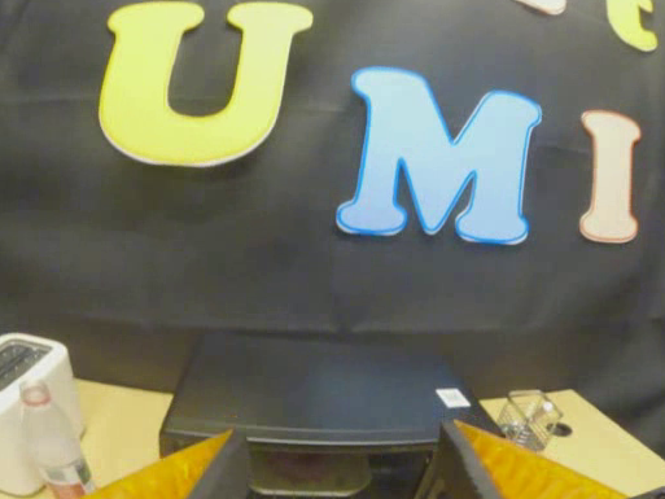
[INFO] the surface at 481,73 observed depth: 27.0 inches
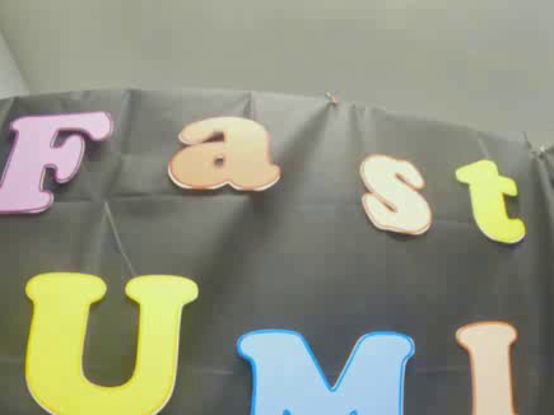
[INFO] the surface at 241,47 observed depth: 93.6 inches
